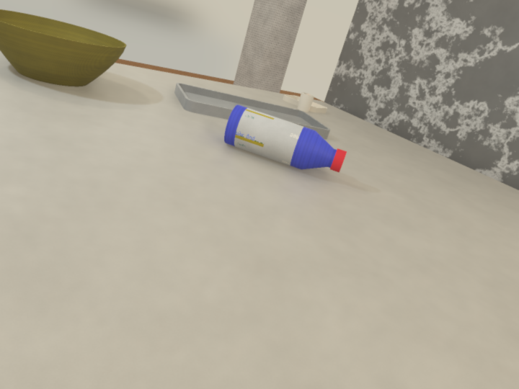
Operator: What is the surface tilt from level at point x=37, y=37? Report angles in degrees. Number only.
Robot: 73
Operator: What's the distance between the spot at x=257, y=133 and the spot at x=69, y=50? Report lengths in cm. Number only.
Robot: 28
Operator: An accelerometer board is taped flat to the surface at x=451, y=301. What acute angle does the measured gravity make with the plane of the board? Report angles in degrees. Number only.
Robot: 90
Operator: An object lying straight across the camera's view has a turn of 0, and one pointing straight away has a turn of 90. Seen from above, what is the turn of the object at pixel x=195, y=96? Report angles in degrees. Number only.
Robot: 19
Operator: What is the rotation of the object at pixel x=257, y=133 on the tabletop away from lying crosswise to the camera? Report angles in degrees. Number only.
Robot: 14
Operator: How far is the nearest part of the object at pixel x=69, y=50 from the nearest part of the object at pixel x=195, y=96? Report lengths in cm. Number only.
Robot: 11
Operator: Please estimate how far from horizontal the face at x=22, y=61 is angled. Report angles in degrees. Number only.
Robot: 51
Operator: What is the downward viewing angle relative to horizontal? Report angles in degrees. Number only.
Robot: 21
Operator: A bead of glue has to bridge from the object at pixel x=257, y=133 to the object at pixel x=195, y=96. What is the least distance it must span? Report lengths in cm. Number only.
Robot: 12
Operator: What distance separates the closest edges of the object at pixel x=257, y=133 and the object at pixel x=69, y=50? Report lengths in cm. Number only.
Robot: 21
